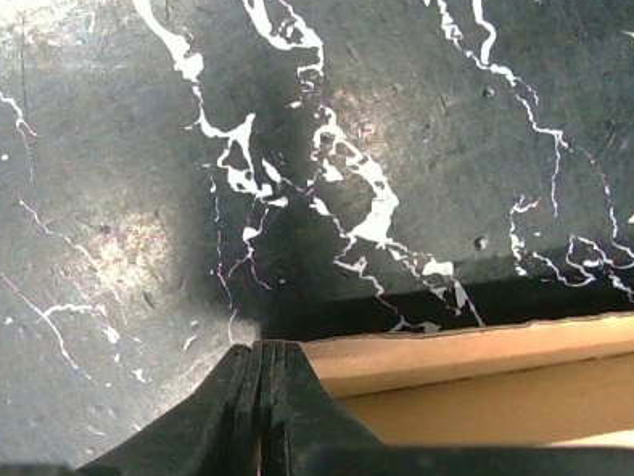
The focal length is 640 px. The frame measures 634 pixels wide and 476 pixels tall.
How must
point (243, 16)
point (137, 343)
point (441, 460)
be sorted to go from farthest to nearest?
point (137, 343), point (243, 16), point (441, 460)

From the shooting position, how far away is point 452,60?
0.15 m

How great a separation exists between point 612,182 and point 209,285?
0.10m

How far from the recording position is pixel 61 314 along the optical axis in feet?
0.51

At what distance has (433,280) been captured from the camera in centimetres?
16.3

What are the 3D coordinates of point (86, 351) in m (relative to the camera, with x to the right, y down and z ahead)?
(-0.060, 0.029, 0.160)

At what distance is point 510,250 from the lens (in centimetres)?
16.2

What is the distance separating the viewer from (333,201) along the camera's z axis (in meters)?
0.15

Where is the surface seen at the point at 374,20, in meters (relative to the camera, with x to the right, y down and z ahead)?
(0.012, -0.047, 0.142)

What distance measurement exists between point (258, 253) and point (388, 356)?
0.04m

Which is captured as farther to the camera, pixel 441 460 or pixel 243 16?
pixel 243 16

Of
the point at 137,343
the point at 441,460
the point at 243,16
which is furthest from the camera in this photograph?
the point at 137,343

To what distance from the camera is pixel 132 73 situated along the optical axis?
0.462 feet

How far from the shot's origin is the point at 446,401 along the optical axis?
0.528 feet

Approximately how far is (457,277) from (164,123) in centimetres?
8.1

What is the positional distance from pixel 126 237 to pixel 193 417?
7.0 cm

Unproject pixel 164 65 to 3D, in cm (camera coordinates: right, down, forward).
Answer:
(-3.4, -3.8, 14.1)

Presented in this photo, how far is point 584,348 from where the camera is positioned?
0.17 m

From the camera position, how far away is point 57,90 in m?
0.14

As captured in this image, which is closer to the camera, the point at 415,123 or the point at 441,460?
the point at 441,460

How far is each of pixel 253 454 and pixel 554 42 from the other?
112 millimetres

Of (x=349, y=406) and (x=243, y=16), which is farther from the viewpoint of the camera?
(x=349, y=406)

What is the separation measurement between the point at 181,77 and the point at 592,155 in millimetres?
99
